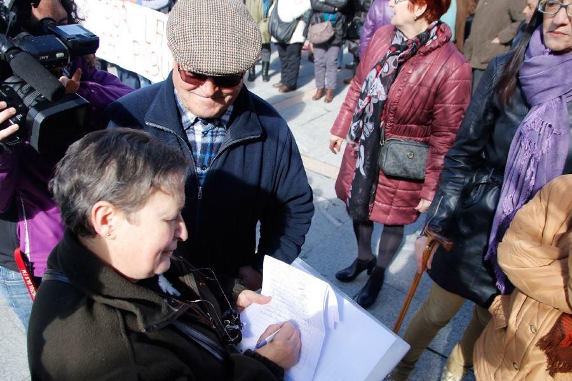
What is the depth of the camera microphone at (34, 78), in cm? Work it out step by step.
Edges: (12, 57), (62, 95)
True size across the line of sight ≈ 20.1 cm
Size in the image = √((62 - 12)² + (95 - 57)²) = 63 px
Focal length ≈ 420 px
Distance from the camera = focal length · true size / size in the image = 420 · 20.1 / 63 = 134.0 cm
